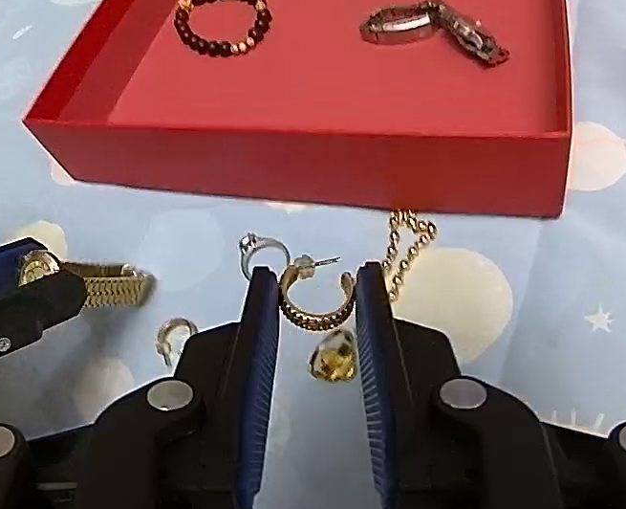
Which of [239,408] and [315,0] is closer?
[239,408]

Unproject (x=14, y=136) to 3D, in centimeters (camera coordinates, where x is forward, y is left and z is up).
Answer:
(33.5, 19.0, 6.8)

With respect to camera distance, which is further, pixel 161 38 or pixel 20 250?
pixel 161 38

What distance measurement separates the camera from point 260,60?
0.303 metres

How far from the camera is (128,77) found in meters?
0.323

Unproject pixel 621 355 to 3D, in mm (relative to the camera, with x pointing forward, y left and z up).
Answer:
(185, -106, -40)

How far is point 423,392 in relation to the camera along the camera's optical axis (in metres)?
0.090

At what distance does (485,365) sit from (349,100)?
14.1 centimetres

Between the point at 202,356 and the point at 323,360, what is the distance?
0.405ft

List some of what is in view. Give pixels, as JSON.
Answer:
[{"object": "gold hoop earring", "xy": [313, 310]}]

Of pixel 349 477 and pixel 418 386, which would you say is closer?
pixel 418 386

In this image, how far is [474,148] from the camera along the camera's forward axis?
188mm

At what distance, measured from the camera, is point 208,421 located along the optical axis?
0.275 feet

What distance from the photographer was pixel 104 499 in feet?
0.212

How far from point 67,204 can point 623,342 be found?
26.7 cm

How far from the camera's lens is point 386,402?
0.088 m

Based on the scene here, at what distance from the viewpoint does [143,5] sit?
32.4cm

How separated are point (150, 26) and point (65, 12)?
11.5 cm
